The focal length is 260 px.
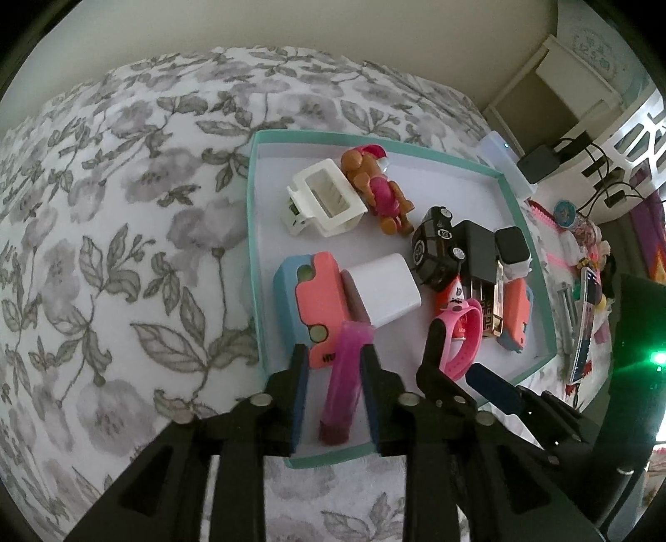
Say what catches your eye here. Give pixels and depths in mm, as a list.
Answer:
- translucent purple bar [344, 375]: 138 mm
- white charger [387, 288]: 159 mm
- pink wristband watch [462, 338]: 175 mm
- shallow teal-rimmed tray [252, 234]: 151 mm

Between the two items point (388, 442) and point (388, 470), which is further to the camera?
point (388, 470)

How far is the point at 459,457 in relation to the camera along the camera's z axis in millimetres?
64

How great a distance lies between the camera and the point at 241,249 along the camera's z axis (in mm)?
173

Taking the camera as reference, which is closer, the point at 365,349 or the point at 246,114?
the point at 365,349

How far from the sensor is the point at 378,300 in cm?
15.5

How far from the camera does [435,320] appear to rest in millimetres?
159

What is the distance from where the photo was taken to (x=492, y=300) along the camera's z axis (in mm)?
194

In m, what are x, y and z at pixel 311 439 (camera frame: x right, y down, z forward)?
(-0.014, 0.101, 0.149)

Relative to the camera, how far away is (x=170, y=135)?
180 millimetres

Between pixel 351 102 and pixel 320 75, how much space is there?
84mm

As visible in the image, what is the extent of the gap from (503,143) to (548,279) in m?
0.220

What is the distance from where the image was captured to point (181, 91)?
0.651 ft

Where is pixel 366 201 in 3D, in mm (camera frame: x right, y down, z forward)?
(25, -62, 177)

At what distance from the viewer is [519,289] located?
0.680 ft

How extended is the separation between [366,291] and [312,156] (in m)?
0.134

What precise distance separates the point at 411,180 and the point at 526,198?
242 mm

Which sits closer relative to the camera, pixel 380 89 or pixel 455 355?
pixel 455 355
